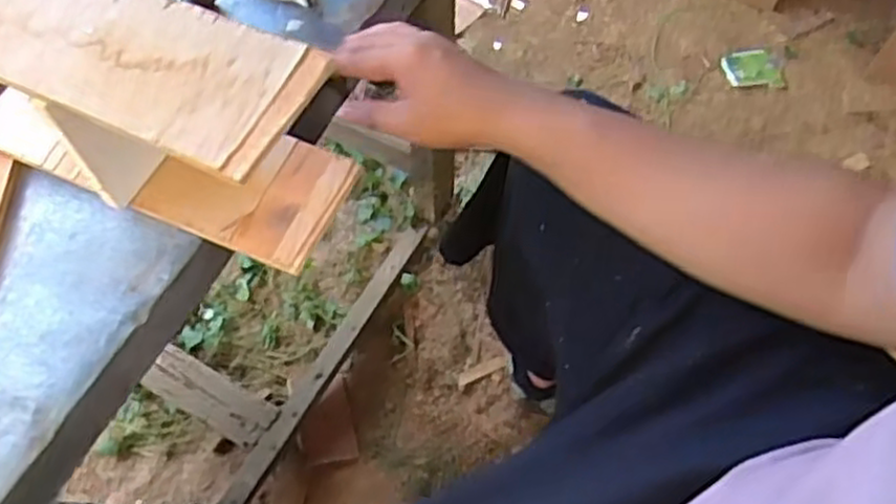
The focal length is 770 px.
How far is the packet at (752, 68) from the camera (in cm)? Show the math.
Edges: (720, 68), (783, 68)
Physical size ≈ 11.1 cm
Size in the image = 783 - 720 = 63 px
Depth = focal length · physical size / size in the image = 770 · 11.1 / 63 = 135.7 cm
